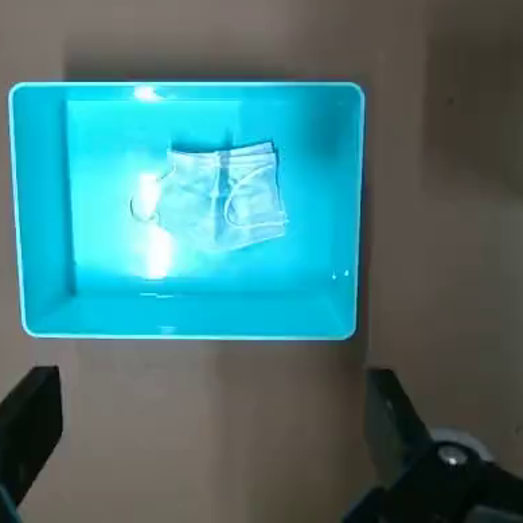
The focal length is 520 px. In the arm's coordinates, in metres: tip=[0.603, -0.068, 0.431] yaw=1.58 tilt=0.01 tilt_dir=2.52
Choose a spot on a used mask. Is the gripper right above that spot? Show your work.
Used mask: at (217, 194)
Where the gripper would land: (240, 208)
Offset right in the picture ≈ -0.025 m
Offset up in the picture ≈ 0.017 m
Picture right, in the arm's axes = (cos(yaw), sin(yaw)) = (cos(1.58), sin(1.58)) = (-0.009, 1.000)
Picture up, in the arm's axes = (-sin(yaw), cos(yaw)) = (-1.000, -0.009)
Move = offset right × picture right + offset up × picture up = -0.025 × (-0.009, 1.000) + 0.017 × (-1.000, -0.009) = (-0.017, -0.025) m
Goal = tip + move = (0.603, -0.068) + (-0.017, -0.025) = (0.586, -0.093) m
Distance to move = √((-0.017)² + (-0.025)²) = 0.030 m
Lined up (within 0.02 m)? 0.030 ≥ 0.02, so no
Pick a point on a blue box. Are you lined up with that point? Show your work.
Blue box: at (42, 215)
Where the gripper would land: (240, 208)
Offset right in the picture ≈ -0.200 m
Offset up in the picture ≈ 0.001 m
Picture right, in the arm's axes = (cos(yaw), sin(yaw)) = (cos(1.58), sin(1.58)) = (-0.009, 1.000)
Picture up, in the arm's axes = (-sin(yaw), cos(yaw)) = (-1.000, -0.009)
Move = offset right × picture right + offset up × picture up = -0.200 × (-0.009, 1.000) + 0.001 × (-1.000, -0.009) = (0.001, -0.200) m
Goal = tip + move = (0.603, -0.068) + (0.001, -0.200) = (0.604, -0.268) m
Distance to move = √(0.001² + (-0.200)²) = 0.200 m
Lined up (within 0.02 m)? 0.200 ≥ 0.02, so no
